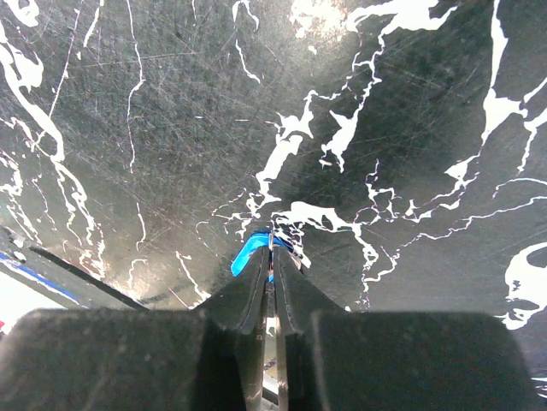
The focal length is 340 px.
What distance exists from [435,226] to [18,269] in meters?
0.430

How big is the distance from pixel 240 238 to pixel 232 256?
0.75 inches

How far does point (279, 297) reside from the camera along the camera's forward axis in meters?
0.088

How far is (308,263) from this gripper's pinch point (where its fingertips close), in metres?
0.022

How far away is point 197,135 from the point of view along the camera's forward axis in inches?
5.15

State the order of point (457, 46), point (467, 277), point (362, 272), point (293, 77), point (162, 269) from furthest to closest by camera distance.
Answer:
point (162, 269)
point (362, 272)
point (467, 277)
point (293, 77)
point (457, 46)

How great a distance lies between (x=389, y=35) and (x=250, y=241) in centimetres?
10.6

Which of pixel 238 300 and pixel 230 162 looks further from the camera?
pixel 230 162

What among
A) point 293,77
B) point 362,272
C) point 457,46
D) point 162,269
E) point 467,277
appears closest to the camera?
point 457,46

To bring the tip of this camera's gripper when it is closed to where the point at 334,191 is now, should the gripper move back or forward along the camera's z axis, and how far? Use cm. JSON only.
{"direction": "back", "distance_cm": 2.5}

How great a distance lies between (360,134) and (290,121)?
23 mm

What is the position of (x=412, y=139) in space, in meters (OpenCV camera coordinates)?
(0.041, -0.021, 0.099)

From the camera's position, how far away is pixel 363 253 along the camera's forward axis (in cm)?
14.1

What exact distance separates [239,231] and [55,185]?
0.126m

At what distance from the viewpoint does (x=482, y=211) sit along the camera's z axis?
4.19 inches

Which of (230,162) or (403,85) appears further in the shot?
(230,162)

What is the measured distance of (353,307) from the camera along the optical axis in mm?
172

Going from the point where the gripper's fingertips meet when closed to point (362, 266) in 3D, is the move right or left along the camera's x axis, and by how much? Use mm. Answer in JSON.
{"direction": "right", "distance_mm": 41}

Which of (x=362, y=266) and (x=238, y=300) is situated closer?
(x=238, y=300)

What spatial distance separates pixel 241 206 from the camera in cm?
15.0

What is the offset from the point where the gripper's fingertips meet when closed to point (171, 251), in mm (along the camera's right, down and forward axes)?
(-61, 6, 55)

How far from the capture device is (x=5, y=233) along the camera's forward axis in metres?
0.317

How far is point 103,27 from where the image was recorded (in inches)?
4.45

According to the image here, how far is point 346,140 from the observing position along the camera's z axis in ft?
0.354

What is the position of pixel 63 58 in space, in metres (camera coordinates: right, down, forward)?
(-0.082, -0.059, 0.130)

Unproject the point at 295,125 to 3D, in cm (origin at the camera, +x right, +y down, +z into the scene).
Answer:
(0.7, -2.8, 11.1)

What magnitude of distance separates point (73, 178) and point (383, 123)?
0.172 m
